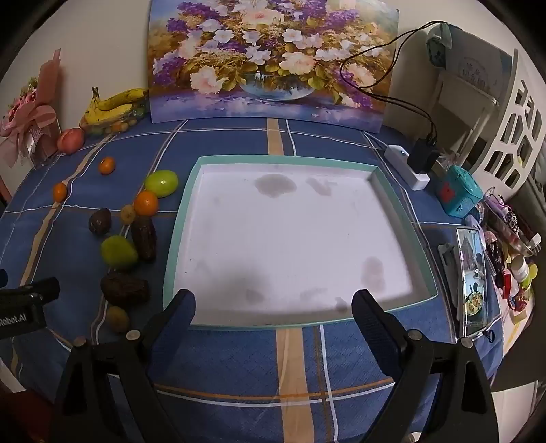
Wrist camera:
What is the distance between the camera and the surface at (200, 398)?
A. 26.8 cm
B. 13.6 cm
B
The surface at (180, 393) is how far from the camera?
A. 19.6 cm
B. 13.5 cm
B
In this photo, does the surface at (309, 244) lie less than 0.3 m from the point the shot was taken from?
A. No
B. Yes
B
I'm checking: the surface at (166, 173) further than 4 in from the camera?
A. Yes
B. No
A
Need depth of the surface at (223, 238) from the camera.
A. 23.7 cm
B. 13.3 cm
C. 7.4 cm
A
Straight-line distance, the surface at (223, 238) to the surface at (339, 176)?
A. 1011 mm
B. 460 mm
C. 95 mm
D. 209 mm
D
